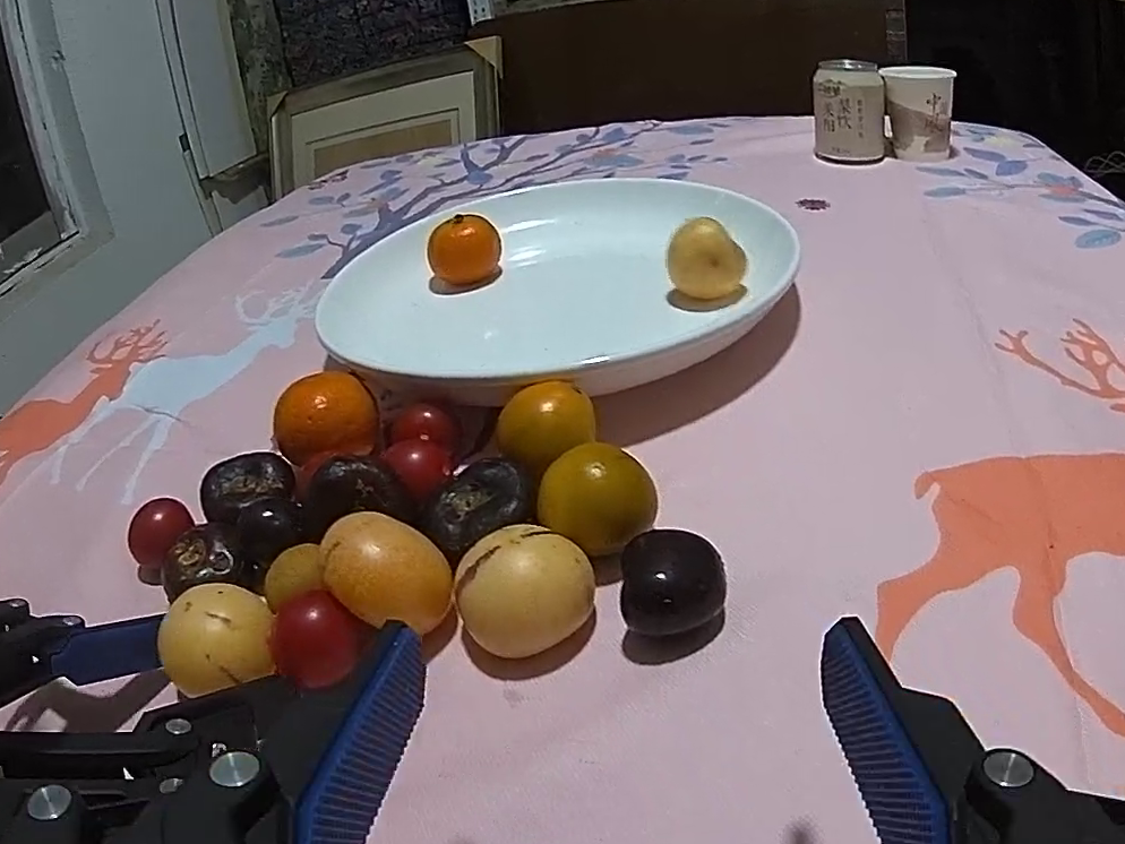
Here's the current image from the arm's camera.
Hit the paper cup from its left side, as seen in the image: would it move toward the picture's middle?
1: yes 2: no
2
In an unaltered print of this photo, which half, right or left, should you tell a friend to check for the paper cup?
1: right 2: left
1
If you set aside whichever of the pale yellow fruit seen at (523, 591) and the paper cup is farther from the camera, is the paper cup what remains?
1: no 2: yes
1
